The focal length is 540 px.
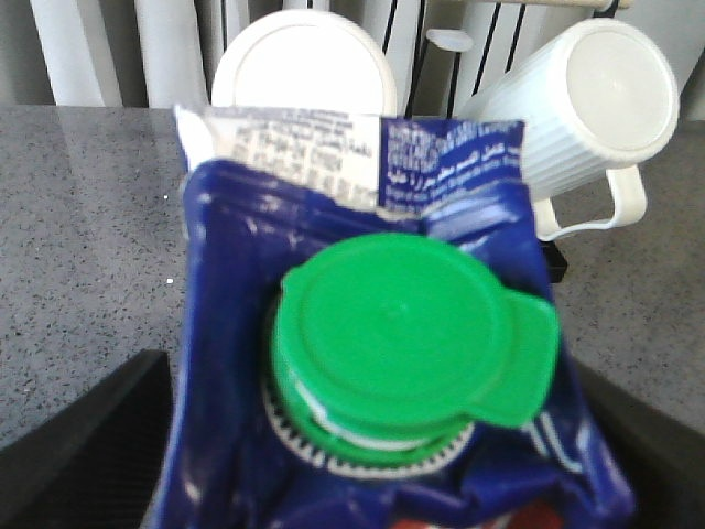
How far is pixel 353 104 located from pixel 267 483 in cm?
20.6

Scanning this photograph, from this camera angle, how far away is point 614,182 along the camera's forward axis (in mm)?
265

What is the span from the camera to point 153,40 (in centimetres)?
46.9

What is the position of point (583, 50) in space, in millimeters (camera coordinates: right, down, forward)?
(110, -91, 261)

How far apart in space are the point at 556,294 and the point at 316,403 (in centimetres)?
32.9

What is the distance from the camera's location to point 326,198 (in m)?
0.088

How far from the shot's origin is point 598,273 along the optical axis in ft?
1.274

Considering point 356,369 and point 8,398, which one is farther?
point 8,398

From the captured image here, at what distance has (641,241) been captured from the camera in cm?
42.1

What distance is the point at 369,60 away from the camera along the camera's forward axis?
0.251 meters

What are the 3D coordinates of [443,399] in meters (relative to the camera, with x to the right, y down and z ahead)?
(0.010, 0.018, 0.061)

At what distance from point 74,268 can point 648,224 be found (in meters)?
0.426

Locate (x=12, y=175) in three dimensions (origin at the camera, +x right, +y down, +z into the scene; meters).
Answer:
(-0.256, -0.048, 0.409)

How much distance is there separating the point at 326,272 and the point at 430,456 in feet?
0.089

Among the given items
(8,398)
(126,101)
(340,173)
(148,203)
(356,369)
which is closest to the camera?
(356,369)

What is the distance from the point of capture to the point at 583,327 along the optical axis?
0.340 meters

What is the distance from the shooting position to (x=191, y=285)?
0.075 meters

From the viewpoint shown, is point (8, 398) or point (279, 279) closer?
point (279, 279)

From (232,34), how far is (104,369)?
0.996 ft

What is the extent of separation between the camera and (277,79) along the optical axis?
0.813ft

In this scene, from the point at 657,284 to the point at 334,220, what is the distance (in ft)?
1.211

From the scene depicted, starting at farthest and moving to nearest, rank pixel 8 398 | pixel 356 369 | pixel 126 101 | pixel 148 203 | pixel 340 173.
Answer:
pixel 126 101 → pixel 148 203 → pixel 8 398 → pixel 340 173 → pixel 356 369

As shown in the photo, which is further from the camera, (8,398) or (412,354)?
(8,398)
